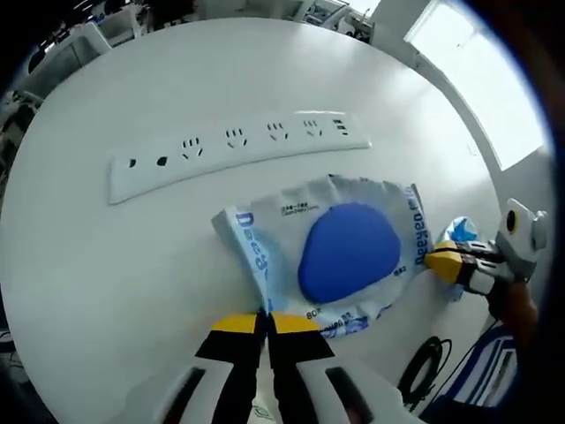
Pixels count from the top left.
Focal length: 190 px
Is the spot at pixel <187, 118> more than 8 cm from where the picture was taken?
Yes.
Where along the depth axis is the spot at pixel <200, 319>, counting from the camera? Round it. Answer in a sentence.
The spot at pixel <200, 319> has a depth from the camera of 0.13 m.
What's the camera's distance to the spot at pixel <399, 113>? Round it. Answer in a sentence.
The depth of the spot at pixel <399, 113> is 0.22 m.
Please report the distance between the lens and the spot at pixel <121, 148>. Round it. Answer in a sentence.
The spot at pixel <121, 148> lies at roughly 0.15 m from the camera.
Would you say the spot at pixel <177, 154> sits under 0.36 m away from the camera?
Yes.
